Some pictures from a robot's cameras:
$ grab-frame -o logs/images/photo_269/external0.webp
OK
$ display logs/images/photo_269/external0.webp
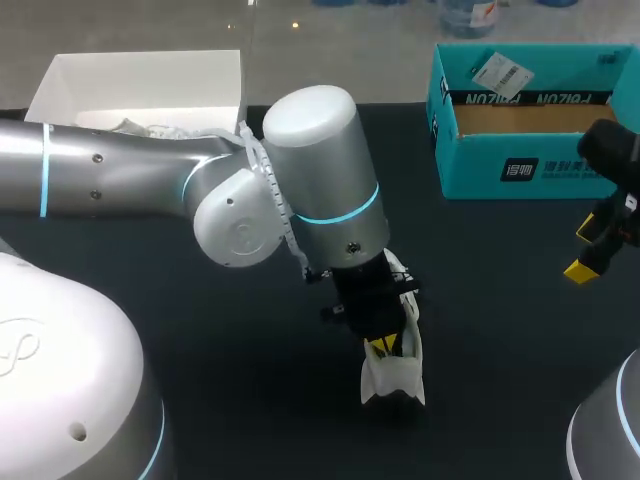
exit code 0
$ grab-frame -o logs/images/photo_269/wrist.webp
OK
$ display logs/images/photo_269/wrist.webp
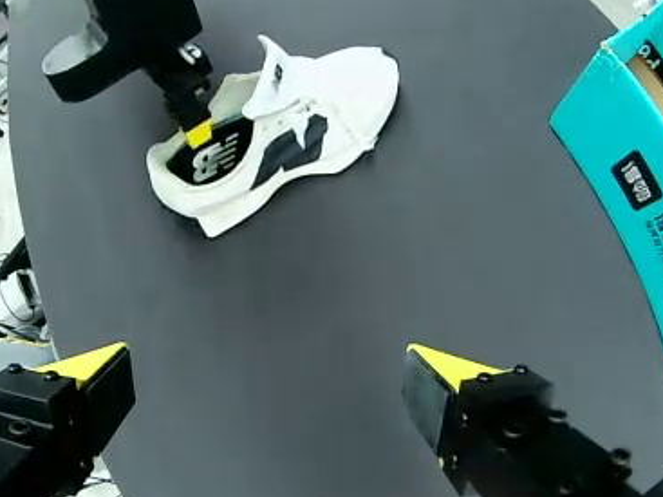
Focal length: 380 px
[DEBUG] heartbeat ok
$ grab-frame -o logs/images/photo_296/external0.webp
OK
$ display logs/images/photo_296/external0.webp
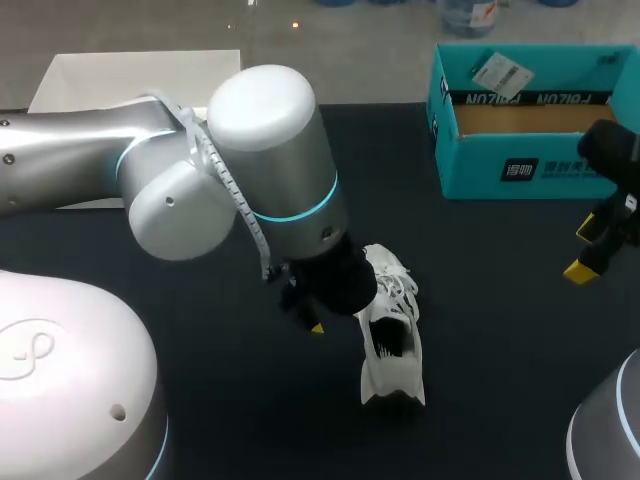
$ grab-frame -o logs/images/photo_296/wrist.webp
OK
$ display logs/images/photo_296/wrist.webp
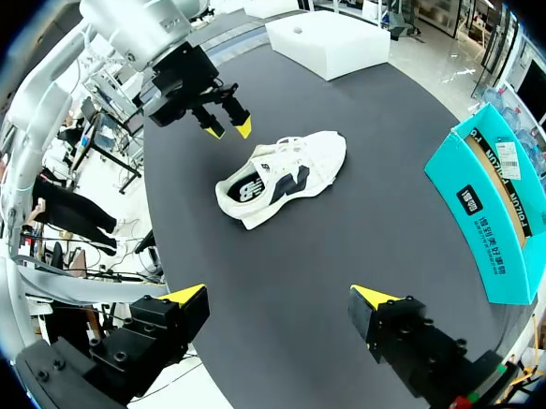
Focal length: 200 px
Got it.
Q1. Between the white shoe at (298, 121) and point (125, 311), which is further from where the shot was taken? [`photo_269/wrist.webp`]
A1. point (125, 311)

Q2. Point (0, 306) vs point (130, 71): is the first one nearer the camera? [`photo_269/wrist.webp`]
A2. no

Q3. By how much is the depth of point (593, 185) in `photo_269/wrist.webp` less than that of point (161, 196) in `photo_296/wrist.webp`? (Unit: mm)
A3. 145 mm

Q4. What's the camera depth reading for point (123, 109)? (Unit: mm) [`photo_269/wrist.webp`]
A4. 446 mm

